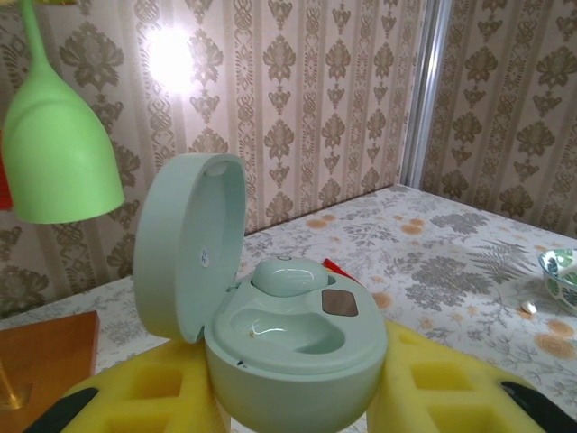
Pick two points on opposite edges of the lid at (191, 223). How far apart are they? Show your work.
Actual size ≈ 3.6 cm
Endpoints: (174, 339), (202, 153)
Size in pixels = √((202 - 174)² + (339 - 153)²) = 188 px
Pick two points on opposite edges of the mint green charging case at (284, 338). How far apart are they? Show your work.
Actual size ≈ 5.6 cm
Endpoints: (148, 196), (358, 416)
Size in pixels = √((358 - 148)² + (416 - 196)²) = 304 px
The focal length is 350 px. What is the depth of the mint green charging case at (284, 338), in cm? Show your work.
Depth = focal length · actual size / size in pixels = 350 · 5.6 / 304 = 6.4 cm
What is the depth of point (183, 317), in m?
0.066
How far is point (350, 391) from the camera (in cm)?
6.2
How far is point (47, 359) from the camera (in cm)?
35.3
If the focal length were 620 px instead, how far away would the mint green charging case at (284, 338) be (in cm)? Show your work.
Depth = focal length · actual size / size in pixels = 620 · 5.6 / 304 = 11.4 cm
